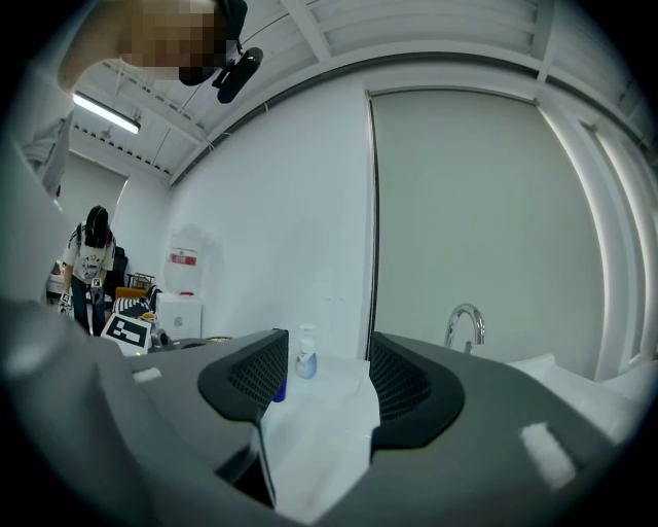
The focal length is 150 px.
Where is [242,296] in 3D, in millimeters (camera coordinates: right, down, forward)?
(-447, 197, 728)

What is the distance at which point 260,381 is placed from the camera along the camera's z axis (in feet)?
0.217

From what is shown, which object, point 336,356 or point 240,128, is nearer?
point 336,356

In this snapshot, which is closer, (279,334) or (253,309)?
(279,334)

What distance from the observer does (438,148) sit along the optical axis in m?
0.612

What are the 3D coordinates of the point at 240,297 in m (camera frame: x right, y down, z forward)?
(-0.462, 0.204, 0.732)

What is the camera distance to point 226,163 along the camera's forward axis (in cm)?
121.0

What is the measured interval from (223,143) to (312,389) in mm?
2465

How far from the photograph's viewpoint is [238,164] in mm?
1087

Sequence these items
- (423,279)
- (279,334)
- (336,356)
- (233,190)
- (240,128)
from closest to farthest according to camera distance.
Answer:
(279,334), (336,356), (423,279), (233,190), (240,128)

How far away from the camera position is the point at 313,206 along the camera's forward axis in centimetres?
66.7

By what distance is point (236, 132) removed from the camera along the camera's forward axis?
4.480 feet

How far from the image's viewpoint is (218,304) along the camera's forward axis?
79.8cm

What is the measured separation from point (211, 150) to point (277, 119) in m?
1.367

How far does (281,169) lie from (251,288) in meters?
0.688

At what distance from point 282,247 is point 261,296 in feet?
0.815

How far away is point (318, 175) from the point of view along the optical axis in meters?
0.697

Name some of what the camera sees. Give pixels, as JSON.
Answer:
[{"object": "person", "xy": [90, 261]}]
